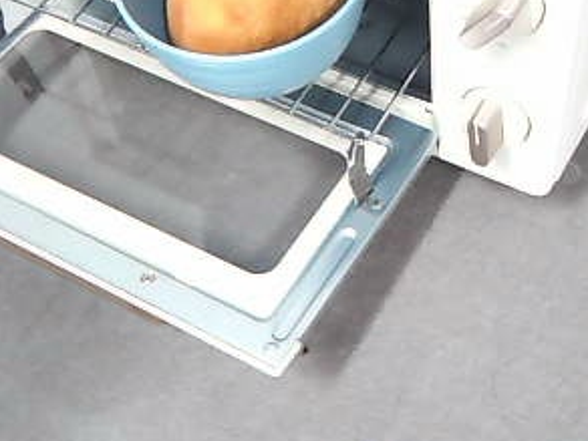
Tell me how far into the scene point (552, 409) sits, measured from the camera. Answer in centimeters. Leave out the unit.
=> 44.3
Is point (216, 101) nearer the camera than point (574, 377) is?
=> no
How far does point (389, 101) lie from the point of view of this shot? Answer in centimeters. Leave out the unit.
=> 50.4
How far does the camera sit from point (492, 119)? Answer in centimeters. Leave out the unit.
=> 43.3
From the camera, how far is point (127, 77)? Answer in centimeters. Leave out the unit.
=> 60.6
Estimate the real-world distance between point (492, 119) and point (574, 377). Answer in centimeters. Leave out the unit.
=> 13.8
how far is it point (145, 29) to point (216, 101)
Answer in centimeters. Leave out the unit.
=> 14.6
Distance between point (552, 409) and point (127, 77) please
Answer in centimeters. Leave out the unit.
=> 34.2
